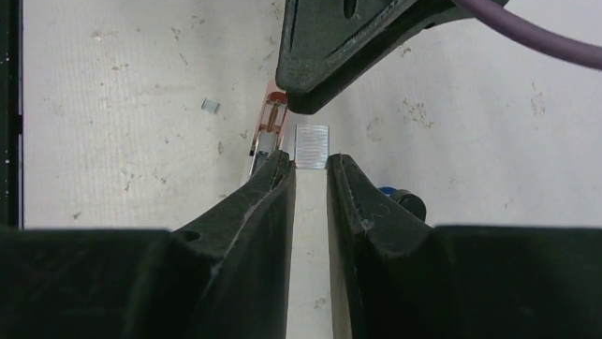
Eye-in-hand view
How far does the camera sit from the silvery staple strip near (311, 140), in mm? Approximately 148mm.
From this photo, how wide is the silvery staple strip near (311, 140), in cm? Approximately 1.2cm.
